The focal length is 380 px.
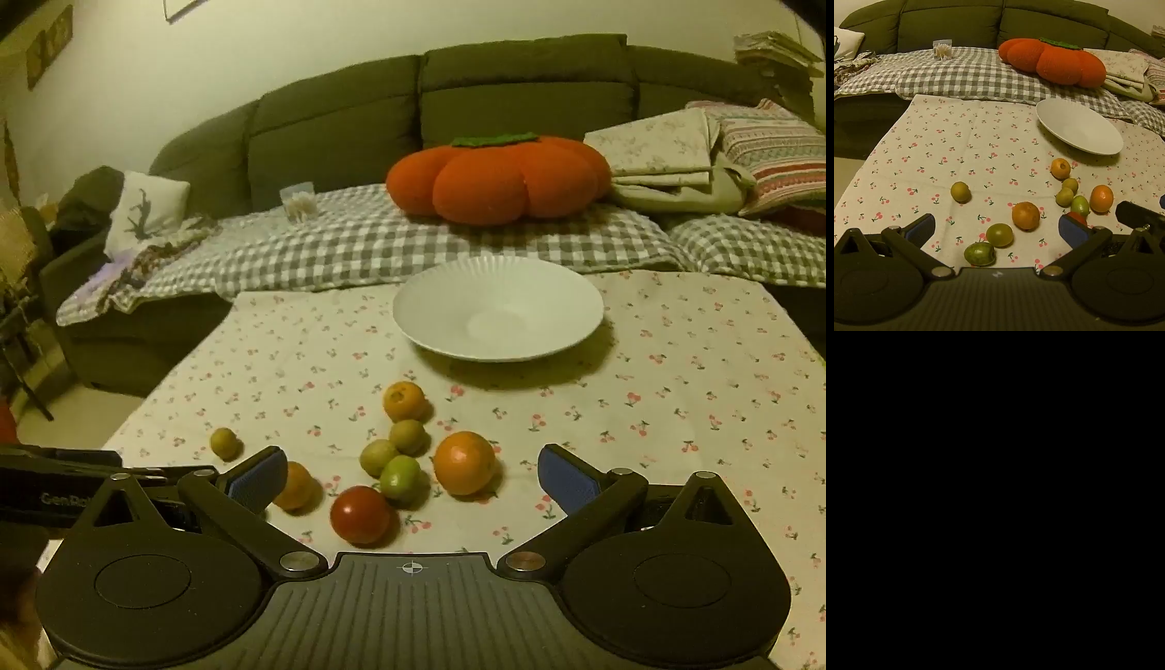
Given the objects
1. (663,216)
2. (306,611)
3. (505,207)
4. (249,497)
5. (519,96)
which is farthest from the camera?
(519,96)

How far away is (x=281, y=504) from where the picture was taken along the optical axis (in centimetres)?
24.6

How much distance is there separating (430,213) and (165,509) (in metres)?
0.54

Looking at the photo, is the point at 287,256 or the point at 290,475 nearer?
the point at 290,475

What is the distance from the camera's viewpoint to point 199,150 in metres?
1.10

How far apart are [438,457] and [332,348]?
0.23 metres

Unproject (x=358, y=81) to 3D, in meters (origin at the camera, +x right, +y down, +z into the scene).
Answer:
(-0.166, -0.821, 0.926)

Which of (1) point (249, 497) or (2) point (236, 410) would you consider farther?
(2) point (236, 410)

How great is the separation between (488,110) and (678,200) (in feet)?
1.86

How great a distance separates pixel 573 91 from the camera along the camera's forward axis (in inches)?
29.31

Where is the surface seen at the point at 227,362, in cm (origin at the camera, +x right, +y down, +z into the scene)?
(-23.6, 0.7, 44.8)

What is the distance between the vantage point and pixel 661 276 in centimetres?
40.4

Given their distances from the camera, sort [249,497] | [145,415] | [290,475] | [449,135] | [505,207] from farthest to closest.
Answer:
[449,135]
[505,207]
[145,415]
[290,475]
[249,497]

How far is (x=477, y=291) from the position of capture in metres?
0.44

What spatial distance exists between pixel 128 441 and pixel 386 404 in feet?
1.03

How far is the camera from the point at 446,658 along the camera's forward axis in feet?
0.12

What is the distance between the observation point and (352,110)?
937 millimetres

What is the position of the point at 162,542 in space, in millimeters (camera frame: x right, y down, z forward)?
(-45, 34, 53)

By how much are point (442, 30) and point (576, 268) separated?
3.377 feet

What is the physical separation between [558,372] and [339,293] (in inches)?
13.52

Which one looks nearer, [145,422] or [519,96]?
[145,422]

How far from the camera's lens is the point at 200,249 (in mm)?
833

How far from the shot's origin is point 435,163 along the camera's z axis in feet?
1.68
